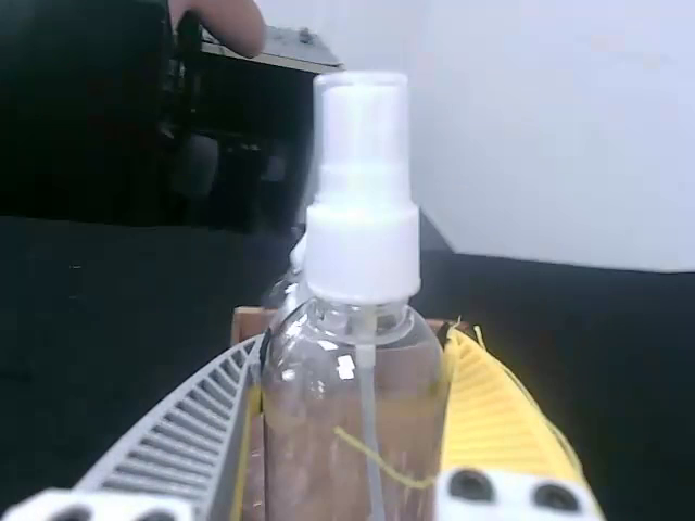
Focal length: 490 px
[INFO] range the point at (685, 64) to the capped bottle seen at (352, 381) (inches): 36
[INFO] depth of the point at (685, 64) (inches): 30
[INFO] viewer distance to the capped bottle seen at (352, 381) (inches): 4
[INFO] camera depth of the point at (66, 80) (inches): 21
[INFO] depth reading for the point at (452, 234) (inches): 54
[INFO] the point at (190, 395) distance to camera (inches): 4
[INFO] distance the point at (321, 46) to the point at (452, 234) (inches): 40
